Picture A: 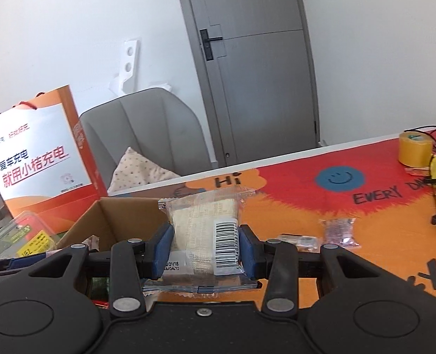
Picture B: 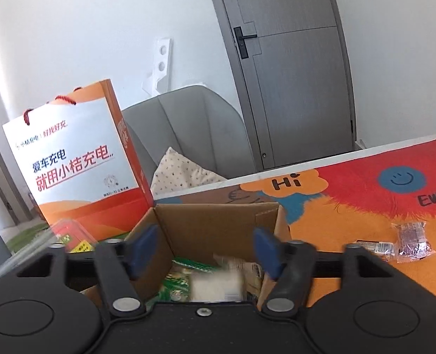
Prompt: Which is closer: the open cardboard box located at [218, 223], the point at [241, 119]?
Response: It's the open cardboard box located at [218, 223].

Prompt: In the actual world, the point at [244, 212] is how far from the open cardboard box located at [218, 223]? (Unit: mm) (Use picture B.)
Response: Approximately 34 mm.

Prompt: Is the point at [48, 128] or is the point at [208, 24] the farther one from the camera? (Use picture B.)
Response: That's the point at [208, 24].

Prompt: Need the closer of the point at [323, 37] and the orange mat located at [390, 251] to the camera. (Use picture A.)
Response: I'd say the orange mat located at [390, 251].

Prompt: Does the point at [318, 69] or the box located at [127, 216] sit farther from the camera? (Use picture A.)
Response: The point at [318, 69] is deeper.

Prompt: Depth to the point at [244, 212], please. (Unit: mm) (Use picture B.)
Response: Its depth is about 267 mm.

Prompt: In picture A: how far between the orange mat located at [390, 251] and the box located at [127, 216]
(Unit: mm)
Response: Approximately 349 mm.

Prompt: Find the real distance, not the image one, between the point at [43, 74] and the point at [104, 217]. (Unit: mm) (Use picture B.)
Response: About 2072 mm, straight-line.

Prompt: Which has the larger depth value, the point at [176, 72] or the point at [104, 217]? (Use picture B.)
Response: It would be the point at [176, 72].

